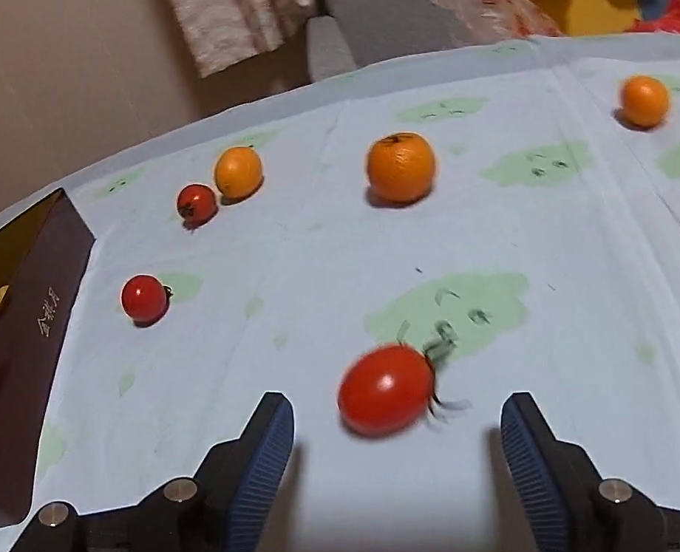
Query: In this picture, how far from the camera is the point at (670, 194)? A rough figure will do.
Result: roughly 19 centimetres
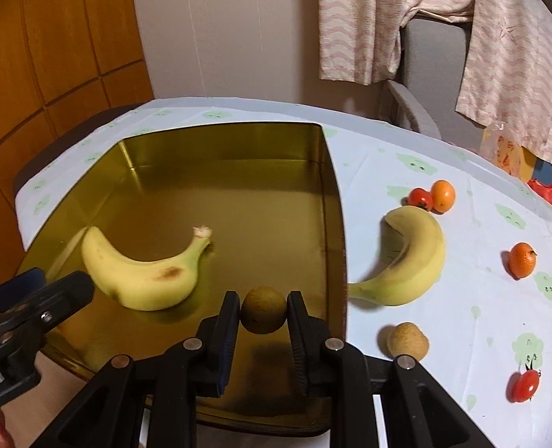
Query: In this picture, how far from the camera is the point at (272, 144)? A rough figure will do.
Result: roughly 28 centimetres
